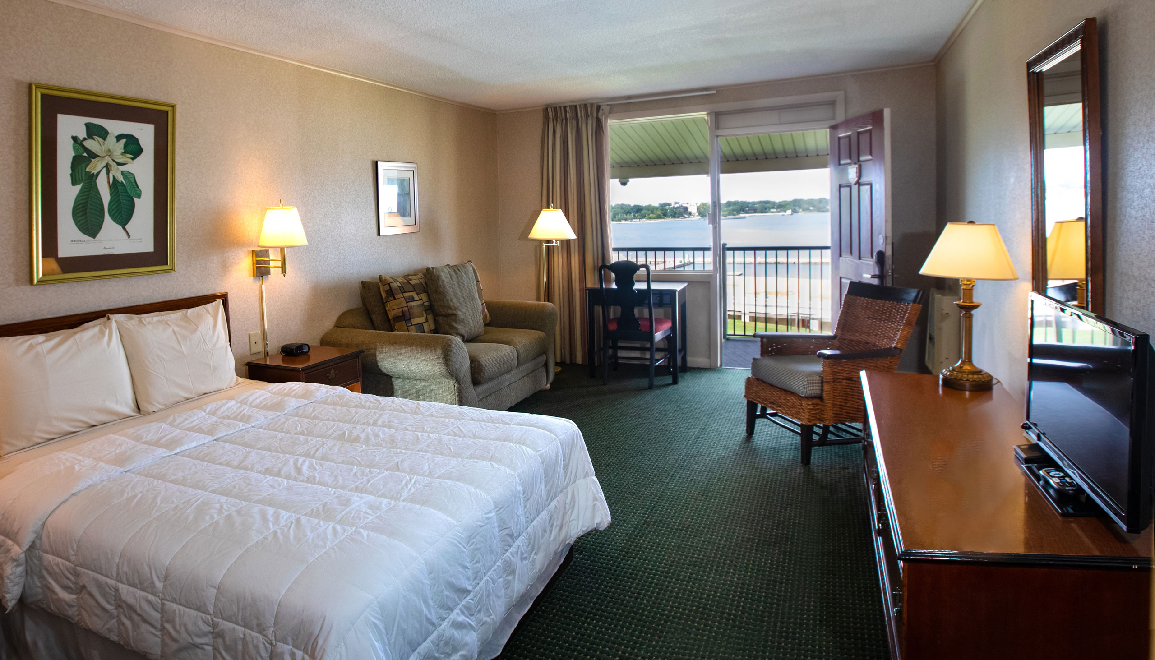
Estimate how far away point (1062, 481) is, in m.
1.590
